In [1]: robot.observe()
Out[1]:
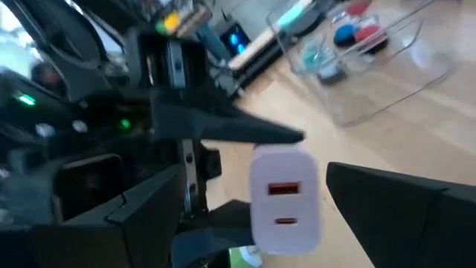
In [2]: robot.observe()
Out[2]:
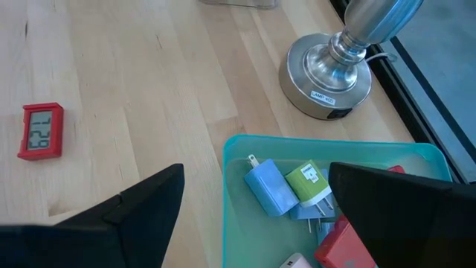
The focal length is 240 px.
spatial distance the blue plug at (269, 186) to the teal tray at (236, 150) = 58 mm
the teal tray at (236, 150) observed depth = 281 mm
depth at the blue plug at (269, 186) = 252 mm
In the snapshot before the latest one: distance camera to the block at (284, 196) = 99 mm
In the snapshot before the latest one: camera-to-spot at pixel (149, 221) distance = 72 mm
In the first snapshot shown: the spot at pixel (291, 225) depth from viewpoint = 100 mm
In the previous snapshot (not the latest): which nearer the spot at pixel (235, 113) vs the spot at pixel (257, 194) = The spot at pixel (257, 194)
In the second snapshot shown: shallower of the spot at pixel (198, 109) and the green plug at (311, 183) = The green plug at (311, 183)
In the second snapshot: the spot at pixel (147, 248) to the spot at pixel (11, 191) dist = 281 mm
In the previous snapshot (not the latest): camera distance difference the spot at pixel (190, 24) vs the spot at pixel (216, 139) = 1585 mm
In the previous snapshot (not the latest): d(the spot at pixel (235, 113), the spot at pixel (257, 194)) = 64 mm
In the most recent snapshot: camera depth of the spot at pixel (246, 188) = 295 mm
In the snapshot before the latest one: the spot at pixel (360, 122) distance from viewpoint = 302 mm
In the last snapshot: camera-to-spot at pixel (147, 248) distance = 73 mm
